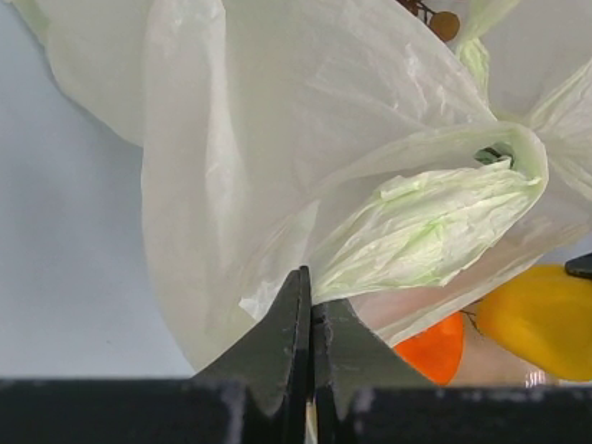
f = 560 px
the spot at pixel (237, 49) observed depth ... 247 mm
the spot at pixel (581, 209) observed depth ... 297 mm
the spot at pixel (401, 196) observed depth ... 144 mm
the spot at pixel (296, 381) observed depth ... 83 mm
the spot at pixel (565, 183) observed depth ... 294 mm
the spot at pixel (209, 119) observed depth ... 241 mm
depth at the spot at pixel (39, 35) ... 352 mm
